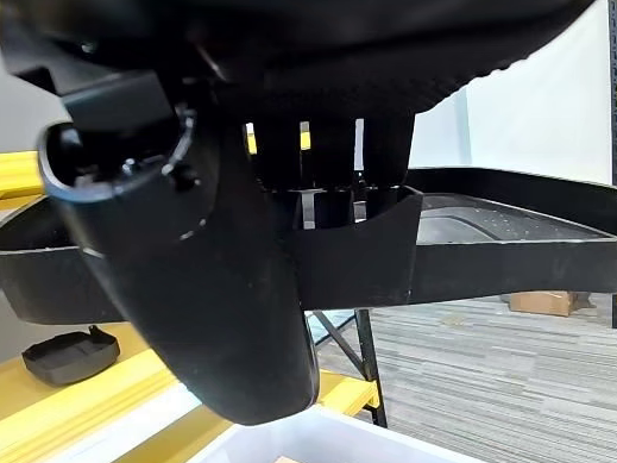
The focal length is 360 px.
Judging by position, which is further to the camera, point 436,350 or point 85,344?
point 436,350

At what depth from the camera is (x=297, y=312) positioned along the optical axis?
8.4 cm

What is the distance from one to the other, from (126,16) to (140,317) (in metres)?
0.05

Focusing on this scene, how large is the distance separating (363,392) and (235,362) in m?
1.06

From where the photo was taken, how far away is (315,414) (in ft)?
1.91

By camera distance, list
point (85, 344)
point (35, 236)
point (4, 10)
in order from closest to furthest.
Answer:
point (4, 10), point (35, 236), point (85, 344)

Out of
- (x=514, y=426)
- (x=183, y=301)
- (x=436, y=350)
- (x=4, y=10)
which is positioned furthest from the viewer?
(x=436, y=350)

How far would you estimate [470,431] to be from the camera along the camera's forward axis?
1.15 m

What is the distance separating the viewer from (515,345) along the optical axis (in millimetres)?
1595

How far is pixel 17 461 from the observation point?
44.8cm

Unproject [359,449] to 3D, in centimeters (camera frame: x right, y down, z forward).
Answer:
(7.6, 32.6, 52.5)

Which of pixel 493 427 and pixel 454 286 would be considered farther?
pixel 493 427

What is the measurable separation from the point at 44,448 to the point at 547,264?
632 mm

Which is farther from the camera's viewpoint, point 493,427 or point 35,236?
point 493,427

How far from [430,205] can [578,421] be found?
4.264 feet

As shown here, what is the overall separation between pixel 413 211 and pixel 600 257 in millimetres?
73

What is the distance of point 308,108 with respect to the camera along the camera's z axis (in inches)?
2.69

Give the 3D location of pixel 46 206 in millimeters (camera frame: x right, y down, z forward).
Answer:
(-109, -10, 149)

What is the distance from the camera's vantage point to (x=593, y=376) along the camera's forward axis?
1.29m

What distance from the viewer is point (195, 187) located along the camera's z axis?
0.191 ft

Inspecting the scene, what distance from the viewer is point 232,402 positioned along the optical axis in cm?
8.1

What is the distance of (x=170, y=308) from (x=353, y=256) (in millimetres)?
49

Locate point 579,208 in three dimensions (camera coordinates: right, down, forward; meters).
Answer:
(0.138, -0.011, 0.187)
